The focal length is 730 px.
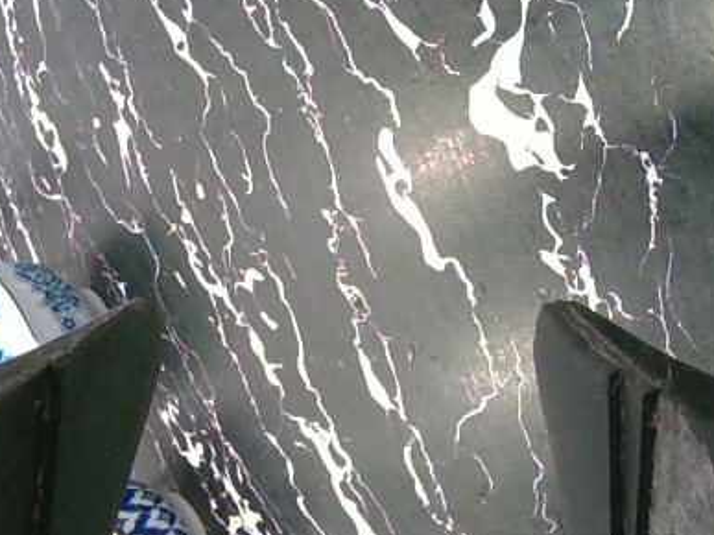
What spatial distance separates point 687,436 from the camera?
0.08 meters

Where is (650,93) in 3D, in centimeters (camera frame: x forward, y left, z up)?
(18.1, -7.5, 4.5)

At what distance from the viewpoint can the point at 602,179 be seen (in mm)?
198

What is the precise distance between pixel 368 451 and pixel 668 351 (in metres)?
0.15

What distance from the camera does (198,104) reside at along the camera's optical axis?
1.043 feet

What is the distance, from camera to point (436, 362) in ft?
0.88

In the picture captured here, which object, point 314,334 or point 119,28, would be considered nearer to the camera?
point 314,334

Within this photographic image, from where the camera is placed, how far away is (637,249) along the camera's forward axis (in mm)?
198

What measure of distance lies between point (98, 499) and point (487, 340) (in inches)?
6.09

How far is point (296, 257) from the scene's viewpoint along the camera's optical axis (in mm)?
305

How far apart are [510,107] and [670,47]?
0.164ft

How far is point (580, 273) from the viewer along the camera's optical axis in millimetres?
213

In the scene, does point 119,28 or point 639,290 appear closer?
point 639,290

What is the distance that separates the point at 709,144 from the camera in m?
0.17

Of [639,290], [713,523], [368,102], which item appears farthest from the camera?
[368,102]

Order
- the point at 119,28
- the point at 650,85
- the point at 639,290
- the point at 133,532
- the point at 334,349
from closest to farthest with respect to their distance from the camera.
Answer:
the point at 650,85, the point at 639,290, the point at 334,349, the point at 119,28, the point at 133,532

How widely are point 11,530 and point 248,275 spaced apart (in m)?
0.24

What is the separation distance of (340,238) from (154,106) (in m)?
0.13

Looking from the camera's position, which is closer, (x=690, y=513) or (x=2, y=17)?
(x=690, y=513)

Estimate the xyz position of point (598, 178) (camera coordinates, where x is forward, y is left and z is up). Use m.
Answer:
(0.199, -0.067, 0.025)

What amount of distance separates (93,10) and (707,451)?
1.159 feet

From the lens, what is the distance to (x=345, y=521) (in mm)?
344

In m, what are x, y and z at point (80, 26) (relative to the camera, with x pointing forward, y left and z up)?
(0.366, 0.140, 0.122)
